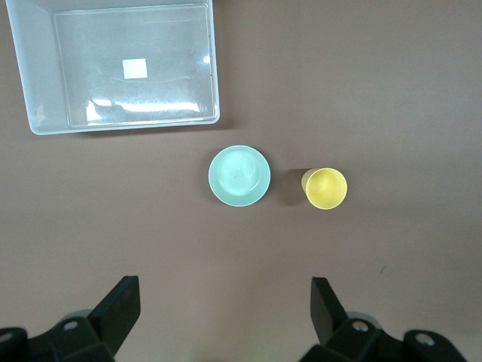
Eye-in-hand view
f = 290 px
> Turn this photo upside down. Is the yellow cup then to the left or right of the gripper?
Left.
> Suppose a half-photo thumbnail must exclude the yellow cup. Which half, right or left, should it show?
Left.
